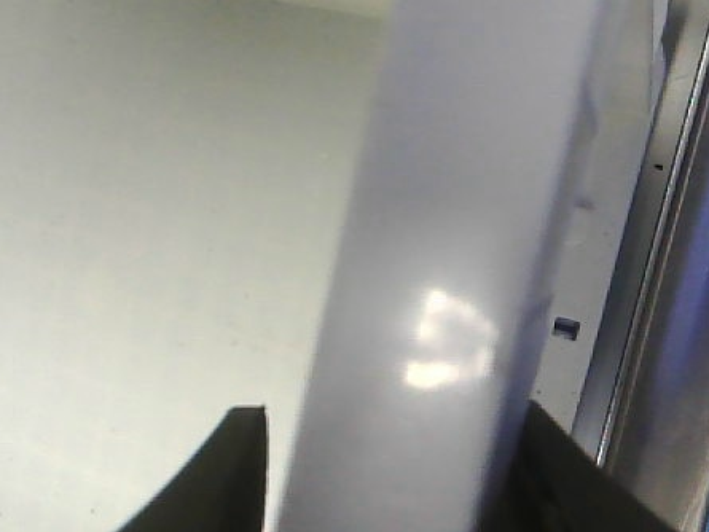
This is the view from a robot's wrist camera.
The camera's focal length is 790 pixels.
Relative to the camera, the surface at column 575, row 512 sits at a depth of 3 inches.
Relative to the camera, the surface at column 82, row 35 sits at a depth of 13 inches.
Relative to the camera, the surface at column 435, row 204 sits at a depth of 3 inches.
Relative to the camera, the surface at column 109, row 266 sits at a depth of 13 inches.
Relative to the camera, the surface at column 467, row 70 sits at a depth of 3 inches.
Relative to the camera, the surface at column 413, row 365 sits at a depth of 3 inches.
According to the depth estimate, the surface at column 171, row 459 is 12 inches from the camera.
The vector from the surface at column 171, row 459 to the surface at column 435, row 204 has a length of 10 inches.
